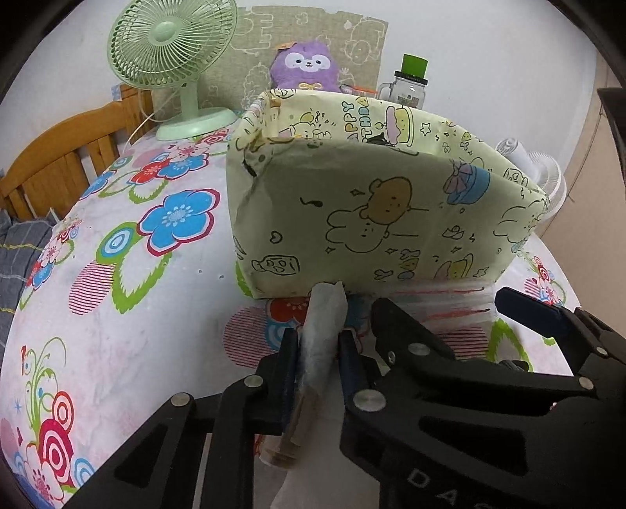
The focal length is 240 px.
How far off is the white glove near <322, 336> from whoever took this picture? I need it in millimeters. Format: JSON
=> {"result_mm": 109}
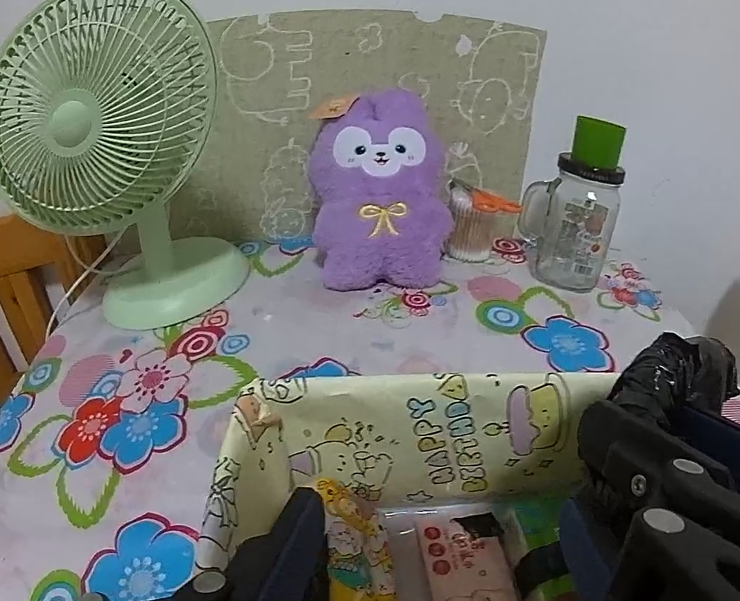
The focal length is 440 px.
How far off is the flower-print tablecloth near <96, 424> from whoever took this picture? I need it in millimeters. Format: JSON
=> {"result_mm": 284}
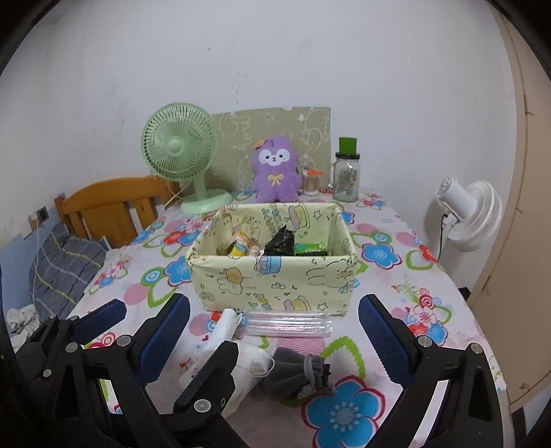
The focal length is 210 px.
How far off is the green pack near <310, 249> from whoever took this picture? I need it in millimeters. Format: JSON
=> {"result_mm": 334}
